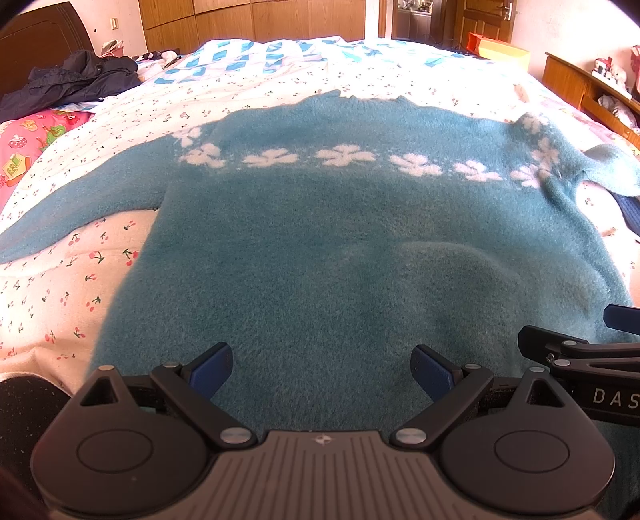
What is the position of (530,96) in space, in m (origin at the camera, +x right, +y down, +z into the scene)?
(0.489, -0.428, 0.478)

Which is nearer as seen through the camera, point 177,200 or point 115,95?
point 177,200

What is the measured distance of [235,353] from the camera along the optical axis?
0.15 m

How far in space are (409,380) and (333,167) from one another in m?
0.20

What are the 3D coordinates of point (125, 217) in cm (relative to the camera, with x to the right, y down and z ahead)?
(-18.6, -5.7, 23.3)

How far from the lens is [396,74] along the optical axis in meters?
0.44

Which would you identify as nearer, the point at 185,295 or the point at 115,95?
the point at 185,295

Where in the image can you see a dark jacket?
(72, 80)

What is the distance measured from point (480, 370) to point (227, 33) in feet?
7.95

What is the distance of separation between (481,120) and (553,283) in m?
0.29

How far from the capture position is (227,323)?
0.16 m

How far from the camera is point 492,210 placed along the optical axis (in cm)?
23.2

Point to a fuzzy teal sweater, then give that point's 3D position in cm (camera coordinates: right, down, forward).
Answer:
(320, 248), at (-0.2, -2.0, 20.1)

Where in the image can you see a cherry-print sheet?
(60, 288)

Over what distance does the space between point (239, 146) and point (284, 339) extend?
0.23 meters

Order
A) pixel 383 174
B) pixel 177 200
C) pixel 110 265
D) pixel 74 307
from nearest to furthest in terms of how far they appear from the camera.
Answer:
pixel 74 307 < pixel 110 265 < pixel 177 200 < pixel 383 174

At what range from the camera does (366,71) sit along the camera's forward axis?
45.3 cm

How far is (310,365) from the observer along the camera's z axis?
0.15 metres

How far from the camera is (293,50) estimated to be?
68.2cm

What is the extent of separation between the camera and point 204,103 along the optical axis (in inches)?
15.46
